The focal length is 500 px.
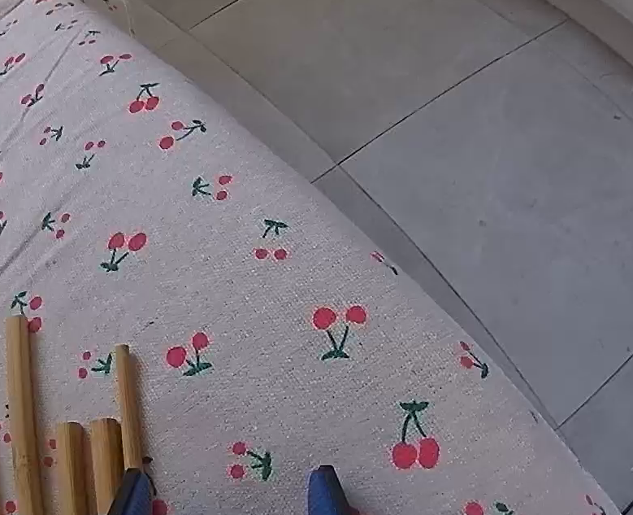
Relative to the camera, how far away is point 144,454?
0.127 metres

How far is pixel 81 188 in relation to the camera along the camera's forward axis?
6.66 inches

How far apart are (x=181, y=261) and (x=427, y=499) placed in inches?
3.87

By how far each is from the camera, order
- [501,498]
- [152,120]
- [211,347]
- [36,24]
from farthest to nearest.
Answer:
[36,24] > [152,120] > [211,347] > [501,498]

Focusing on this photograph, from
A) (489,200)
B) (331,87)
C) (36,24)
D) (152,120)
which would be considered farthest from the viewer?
(331,87)

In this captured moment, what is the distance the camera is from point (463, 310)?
1.297 ft

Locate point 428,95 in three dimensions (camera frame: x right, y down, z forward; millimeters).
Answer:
(117, -167, 486)

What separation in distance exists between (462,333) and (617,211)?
0.374 meters

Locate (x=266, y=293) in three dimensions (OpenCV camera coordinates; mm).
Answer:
(-14, 10, 141)

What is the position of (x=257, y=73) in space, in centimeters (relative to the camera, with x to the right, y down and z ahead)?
(-5.7, -20.6, 53.1)

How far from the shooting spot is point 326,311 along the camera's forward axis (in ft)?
0.446

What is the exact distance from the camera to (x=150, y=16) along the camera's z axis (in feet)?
2.022

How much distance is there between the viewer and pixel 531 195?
0.428 m

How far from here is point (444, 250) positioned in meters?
0.419

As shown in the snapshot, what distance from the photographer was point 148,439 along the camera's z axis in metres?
0.129

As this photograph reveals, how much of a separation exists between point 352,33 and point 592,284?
14.29 inches

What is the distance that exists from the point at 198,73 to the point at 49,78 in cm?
36.8

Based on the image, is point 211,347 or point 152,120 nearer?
point 211,347

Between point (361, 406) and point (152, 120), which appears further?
point (152, 120)

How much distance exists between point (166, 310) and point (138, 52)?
131 millimetres

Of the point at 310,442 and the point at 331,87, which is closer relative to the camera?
the point at 310,442

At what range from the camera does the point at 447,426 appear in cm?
11.9

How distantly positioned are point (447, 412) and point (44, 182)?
0.540 feet
